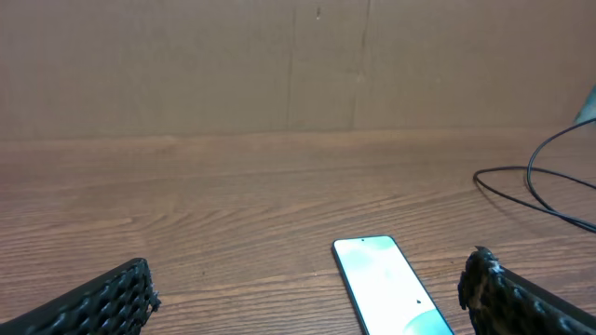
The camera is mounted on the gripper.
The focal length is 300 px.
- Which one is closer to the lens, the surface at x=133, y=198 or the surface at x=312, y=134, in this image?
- The surface at x=133, y=198
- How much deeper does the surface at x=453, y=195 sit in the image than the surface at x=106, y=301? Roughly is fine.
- 39 cm
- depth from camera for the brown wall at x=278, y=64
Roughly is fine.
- 58 cm
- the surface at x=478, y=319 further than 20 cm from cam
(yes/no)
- No
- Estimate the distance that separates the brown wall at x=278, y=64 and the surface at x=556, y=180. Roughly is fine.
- 55 cm
